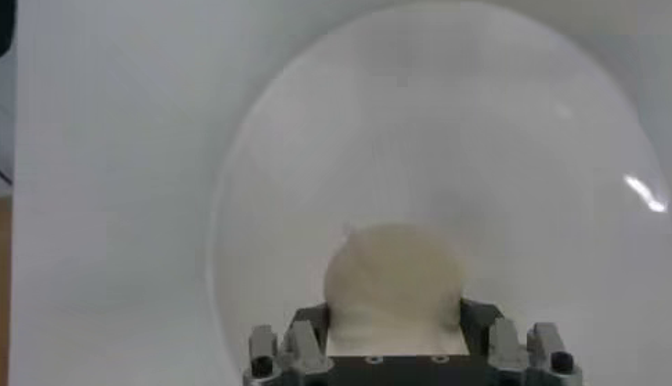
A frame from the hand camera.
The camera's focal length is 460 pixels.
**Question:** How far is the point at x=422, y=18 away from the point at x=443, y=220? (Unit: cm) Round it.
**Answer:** 13 centimetres.

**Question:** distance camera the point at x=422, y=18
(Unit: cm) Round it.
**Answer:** 27 centimetres.

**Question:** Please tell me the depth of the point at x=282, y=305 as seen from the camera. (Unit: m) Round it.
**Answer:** 0.28 metres.

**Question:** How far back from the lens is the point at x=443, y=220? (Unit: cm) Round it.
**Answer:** 30 centimetres.

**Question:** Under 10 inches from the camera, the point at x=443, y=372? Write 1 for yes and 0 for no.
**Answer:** 1

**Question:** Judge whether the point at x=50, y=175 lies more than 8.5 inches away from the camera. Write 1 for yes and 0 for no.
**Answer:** 1

